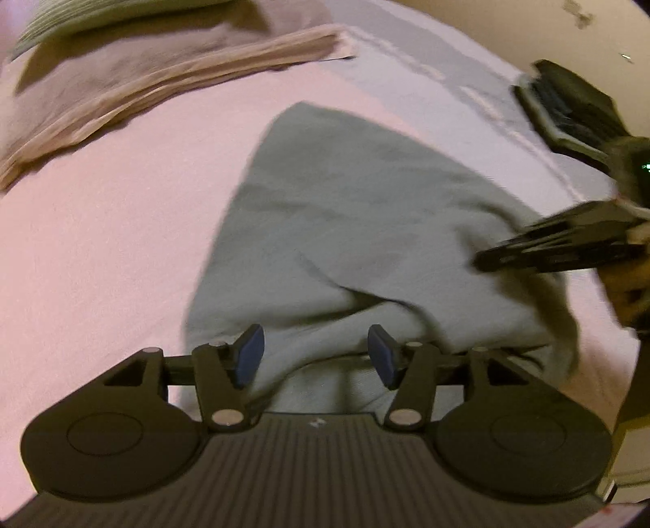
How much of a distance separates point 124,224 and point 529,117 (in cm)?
81.1

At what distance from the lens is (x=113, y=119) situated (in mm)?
351

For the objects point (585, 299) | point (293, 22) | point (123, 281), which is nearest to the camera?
point (123, 281)

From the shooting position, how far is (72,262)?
0.251 metres

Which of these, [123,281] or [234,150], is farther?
[234,150]

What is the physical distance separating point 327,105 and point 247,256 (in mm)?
292

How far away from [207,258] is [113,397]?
22.5cm

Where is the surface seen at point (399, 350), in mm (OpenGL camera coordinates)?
(28, -28, -107)

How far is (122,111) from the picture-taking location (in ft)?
1.141

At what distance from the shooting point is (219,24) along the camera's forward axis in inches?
14.05

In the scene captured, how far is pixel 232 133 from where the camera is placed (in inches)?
14.33

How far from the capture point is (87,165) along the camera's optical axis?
0.316 metres

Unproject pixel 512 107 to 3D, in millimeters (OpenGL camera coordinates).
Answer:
(453, 397, -547)

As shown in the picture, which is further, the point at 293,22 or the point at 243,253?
the point at 293,22

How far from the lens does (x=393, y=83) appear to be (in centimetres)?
48.9

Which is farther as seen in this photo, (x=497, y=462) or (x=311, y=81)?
(x=311, y=81)

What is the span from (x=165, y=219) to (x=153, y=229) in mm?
18

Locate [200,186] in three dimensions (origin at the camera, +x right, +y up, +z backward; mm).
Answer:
(-140, 99, -316)

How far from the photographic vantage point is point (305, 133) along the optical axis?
35.8 cm

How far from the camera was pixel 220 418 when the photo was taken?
0.062m

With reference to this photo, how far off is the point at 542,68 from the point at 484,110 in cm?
26.5

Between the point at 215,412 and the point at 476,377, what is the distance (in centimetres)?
7.1

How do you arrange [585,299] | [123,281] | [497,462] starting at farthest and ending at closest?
1. [585,299]
2. [123,281]
3. [497,462]
